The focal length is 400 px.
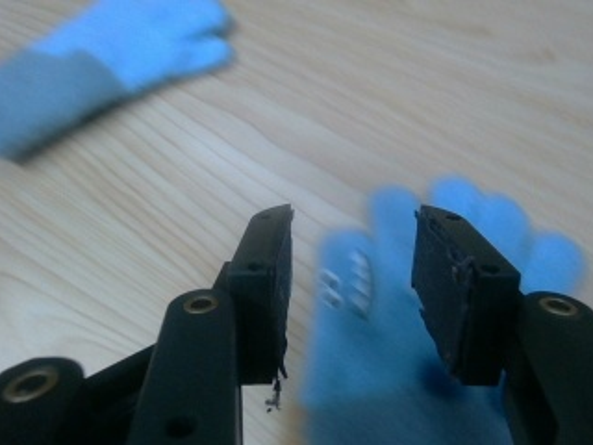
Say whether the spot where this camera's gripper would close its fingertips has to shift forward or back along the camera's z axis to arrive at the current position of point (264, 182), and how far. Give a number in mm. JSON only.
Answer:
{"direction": "forward", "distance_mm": 56}

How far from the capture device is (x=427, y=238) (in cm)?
9.6

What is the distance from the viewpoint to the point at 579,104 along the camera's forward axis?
17.1 cm

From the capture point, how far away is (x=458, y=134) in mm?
170

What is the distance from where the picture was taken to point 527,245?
5.41 inches

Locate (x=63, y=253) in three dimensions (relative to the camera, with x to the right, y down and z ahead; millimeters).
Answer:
(-92, 12, 162)

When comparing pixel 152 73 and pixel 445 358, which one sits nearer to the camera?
pixel 445 358

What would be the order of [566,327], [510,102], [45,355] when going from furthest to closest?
[510,102], [45,355], [566,327]

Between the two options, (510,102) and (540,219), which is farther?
(510,102)

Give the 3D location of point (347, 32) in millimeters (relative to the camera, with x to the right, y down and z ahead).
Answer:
(26, -97, 204)

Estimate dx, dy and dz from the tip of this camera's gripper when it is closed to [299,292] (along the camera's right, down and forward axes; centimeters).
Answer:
(-1.3, 1.9, 3.4)

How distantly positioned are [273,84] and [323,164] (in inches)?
2.06

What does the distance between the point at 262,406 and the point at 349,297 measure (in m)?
0.045

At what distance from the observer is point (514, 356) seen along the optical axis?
65 millimetres

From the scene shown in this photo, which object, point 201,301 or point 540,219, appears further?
point 540,219

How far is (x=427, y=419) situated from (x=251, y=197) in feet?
0.333

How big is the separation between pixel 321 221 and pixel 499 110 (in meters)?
0.095

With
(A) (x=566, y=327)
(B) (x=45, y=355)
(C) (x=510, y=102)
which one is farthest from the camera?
(C) (x=510, y=102)

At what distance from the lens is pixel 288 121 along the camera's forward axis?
182 mm

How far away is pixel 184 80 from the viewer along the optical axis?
0.199 metres

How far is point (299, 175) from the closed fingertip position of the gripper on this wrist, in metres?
0.063

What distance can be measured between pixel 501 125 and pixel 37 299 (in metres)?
0.199

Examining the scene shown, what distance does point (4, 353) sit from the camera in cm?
14.7

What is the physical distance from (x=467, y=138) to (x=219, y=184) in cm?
10.7

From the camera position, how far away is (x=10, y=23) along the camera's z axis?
23.2 centimetres

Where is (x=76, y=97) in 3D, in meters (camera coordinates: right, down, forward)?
(-0.096, -0.055, 0.181)

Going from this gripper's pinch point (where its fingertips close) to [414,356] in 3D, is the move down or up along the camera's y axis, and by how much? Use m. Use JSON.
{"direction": "down", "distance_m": 0.034}
